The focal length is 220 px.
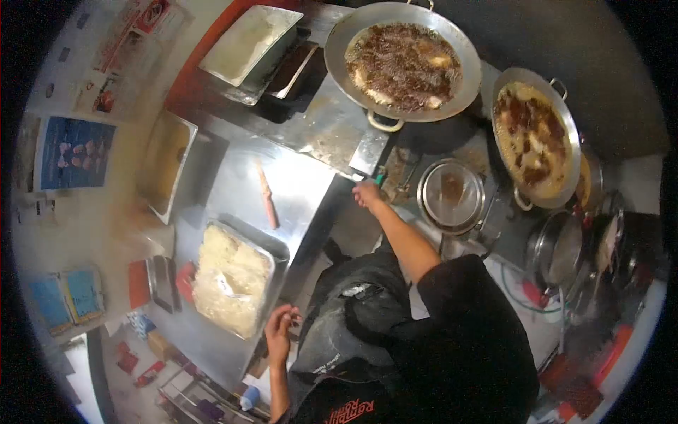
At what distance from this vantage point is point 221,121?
0.659m

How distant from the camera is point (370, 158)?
2.329ft

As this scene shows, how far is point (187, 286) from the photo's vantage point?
2.249 feet

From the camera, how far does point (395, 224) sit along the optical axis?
0.506 meters

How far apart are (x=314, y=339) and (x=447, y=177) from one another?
659mm

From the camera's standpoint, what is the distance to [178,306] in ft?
2.284

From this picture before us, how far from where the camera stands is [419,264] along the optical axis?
0.415 meters

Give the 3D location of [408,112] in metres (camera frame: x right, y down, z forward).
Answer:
(0.180, -0.265, 0.556)

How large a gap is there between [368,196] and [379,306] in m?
0.295

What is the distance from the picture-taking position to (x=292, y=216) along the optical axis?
0.614m

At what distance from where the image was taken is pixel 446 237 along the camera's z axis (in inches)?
27.17

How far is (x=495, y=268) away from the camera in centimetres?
128.6

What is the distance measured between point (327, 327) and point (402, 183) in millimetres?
537

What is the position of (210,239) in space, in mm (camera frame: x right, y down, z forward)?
(-416, 101, 580)

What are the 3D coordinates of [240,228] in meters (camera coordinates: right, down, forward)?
(-0.332, 0.070, 0.636)
